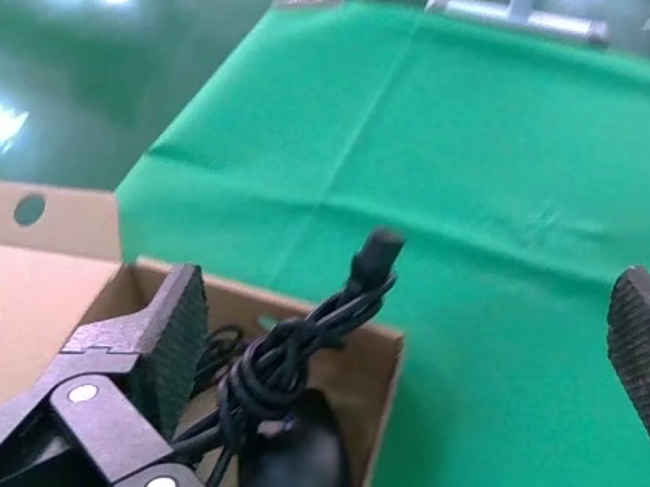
**Question:** Please compare the point at x=19, y=311 and the point at x=319, y=156 and say which is nearer to the camera. Answer in JSON.
**Answer:** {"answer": "point at x=19, y=311"}

**Question:** Work out how far the point at x=618, y=467 is from the camera's viewpoint. [m] Answer in JSON.
**Answer:** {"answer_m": 0.39}

**Question:** distance camera the point at x=95, y=238
[m] Answer in JSON.
**Answer:** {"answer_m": 0.46}

**Question:** is the point at x=260, y=484 closer than 0.15m to the camera
Answer in JSON.
**Answer:** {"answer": false}

